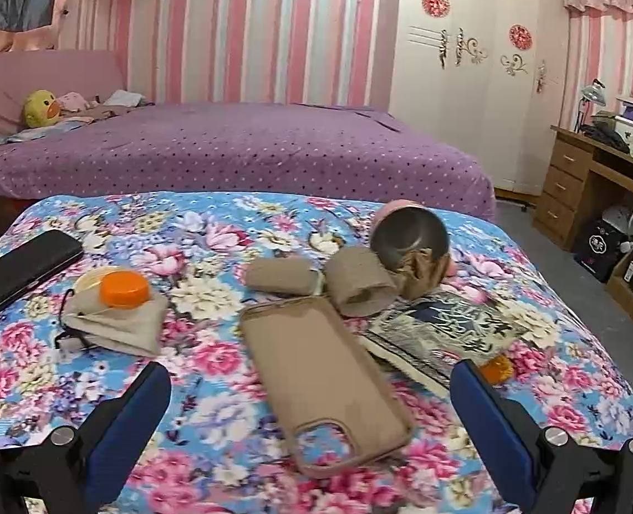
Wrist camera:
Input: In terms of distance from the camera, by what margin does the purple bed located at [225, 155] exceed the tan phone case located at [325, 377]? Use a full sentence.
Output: Along the viewing axis, the purple bed located at [225, 155] lies beyond the tan phone case located at [325, 377] by 73.0 centimetres.
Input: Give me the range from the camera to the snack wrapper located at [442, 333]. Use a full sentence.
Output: The snack wrapper located at [442, 333] has a depth from the camera of 23.7 centimetres.
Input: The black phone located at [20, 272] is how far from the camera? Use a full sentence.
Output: The camera sees the black phone located at [20, 272] at a depth of 25.3 centimetres.
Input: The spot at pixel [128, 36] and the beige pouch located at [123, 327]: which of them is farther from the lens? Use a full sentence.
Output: Of the spot at pixel [128, 36] and the beige pouch located at [123, 327], the camera is farther from the spot at pixel [128, 36].
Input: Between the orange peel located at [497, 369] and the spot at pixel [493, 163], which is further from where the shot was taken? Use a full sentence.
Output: Comparing the spot at pixel [493, 163] with the orange peel located at [497, 369], the object at greater depth is the spot at pixel [493, 163].
